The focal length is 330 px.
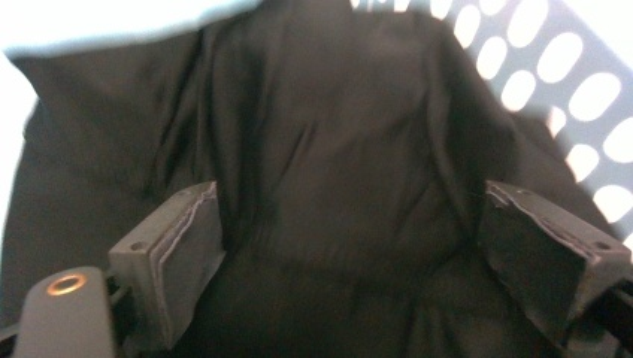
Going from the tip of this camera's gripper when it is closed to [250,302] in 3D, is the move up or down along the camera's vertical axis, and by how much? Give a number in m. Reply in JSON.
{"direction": "down", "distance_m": 0.029}

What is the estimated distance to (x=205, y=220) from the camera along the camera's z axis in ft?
0.291

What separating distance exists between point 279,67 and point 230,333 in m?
0.115

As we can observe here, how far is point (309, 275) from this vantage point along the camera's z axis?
0.339 feet

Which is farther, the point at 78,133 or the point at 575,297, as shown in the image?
the point at 78,133

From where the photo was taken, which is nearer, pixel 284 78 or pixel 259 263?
pixel 259 263

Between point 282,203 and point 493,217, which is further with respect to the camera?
point 282,203

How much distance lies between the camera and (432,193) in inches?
4.81

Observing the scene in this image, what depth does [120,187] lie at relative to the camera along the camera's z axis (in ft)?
0.399

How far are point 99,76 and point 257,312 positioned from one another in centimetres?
12.6

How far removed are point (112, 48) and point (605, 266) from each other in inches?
7.73

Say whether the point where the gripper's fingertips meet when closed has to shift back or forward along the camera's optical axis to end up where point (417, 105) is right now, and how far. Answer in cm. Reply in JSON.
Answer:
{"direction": "forward", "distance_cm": 2.6}

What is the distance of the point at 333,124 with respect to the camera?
140 mm

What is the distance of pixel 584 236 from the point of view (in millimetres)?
67

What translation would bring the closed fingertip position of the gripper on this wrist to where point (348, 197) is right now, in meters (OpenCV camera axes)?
(0.002, -0.001, 0.007)

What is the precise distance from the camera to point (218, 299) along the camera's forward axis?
0.097m

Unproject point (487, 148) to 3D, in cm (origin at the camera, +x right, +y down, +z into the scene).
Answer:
(5.9, -1.1, 11.2)

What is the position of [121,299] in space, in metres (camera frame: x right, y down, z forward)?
(-0.037, 0.023, 0.061)

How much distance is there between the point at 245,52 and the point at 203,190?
90 millimetres

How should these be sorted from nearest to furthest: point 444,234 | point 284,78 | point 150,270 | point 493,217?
point 150,270
point 493,217
point 444,234
point 284,78

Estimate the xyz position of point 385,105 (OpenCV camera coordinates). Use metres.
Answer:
(0.030, -0.032, 0.142)

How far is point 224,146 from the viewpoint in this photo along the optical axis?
0.127m

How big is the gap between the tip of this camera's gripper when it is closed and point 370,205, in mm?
12

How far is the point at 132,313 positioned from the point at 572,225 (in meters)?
0.095

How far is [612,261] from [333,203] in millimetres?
76

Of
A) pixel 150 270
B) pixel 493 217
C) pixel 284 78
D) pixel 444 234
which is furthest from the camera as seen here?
pixel 284 78

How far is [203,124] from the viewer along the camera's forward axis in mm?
133
